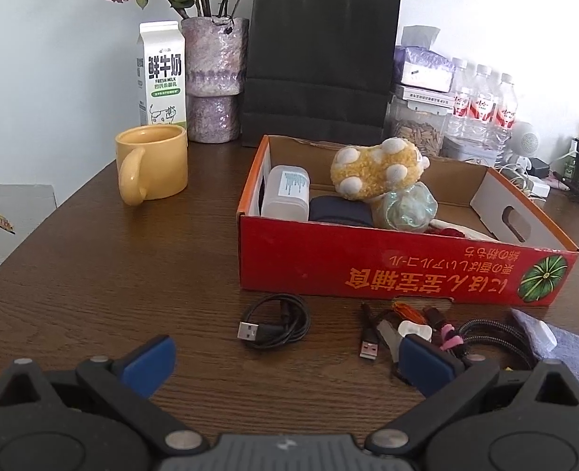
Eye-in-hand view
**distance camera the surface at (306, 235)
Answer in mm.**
256 mm

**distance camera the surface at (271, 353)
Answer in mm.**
236 mm

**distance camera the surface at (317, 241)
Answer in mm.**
258 mm

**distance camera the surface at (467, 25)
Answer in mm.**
581 mm

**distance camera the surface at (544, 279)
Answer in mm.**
275 mm

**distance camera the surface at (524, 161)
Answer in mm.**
673 mm

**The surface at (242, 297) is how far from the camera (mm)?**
283 mm

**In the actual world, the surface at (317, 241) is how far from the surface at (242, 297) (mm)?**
79 mm

